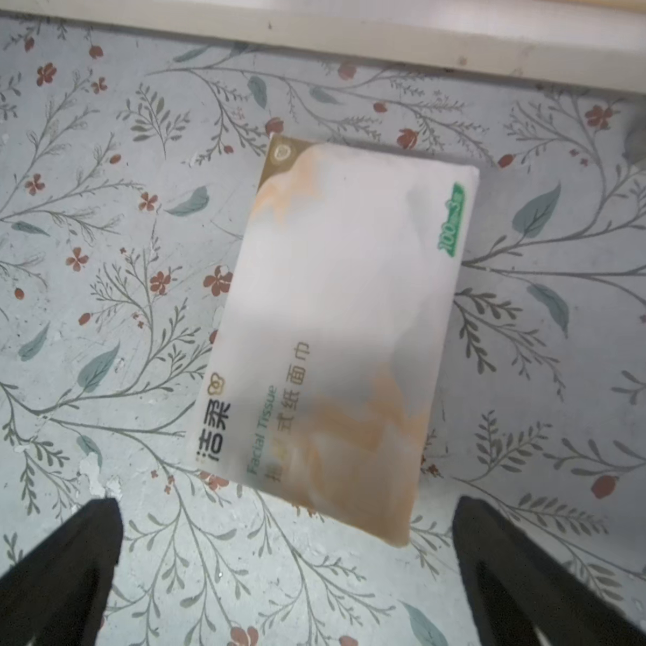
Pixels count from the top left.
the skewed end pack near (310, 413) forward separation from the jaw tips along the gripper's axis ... 3.9 centimeters
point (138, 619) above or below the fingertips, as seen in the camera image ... below
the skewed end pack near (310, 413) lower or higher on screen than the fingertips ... higher
